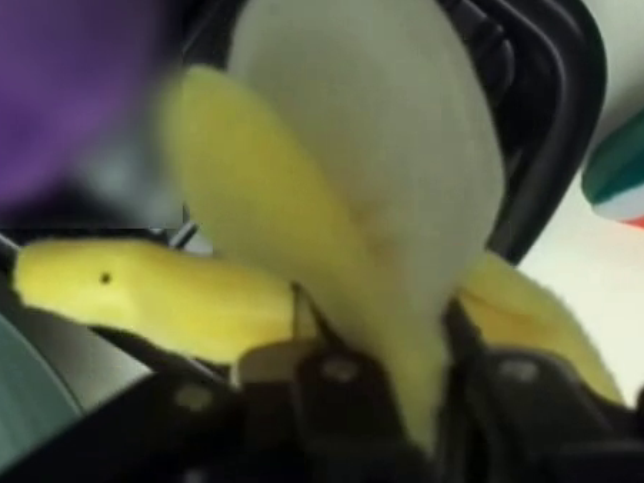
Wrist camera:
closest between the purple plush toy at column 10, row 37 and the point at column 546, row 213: purple plush toy at column 10, row 37
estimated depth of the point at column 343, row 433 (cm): 11.4
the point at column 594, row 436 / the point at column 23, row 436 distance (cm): 24.1
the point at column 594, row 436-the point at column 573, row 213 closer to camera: point at column 594, row 436
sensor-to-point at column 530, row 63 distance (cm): 28.4
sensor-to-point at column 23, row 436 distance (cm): 32.0
